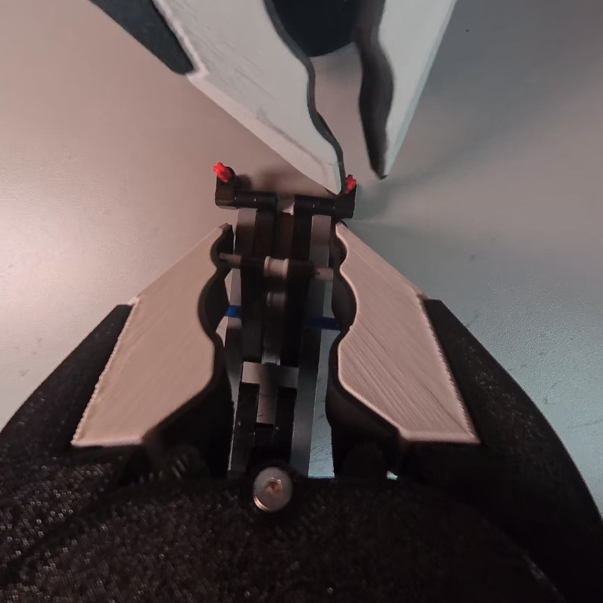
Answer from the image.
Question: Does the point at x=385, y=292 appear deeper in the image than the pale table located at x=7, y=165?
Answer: no

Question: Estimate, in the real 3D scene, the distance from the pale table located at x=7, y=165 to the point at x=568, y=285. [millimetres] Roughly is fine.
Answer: around 256 mm

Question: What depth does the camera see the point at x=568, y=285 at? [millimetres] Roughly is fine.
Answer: around 152 mm

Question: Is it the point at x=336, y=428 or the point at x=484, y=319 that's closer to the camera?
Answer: the point at x=336, y=428

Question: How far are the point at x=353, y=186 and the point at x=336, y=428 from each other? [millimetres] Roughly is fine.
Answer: around 94 mm

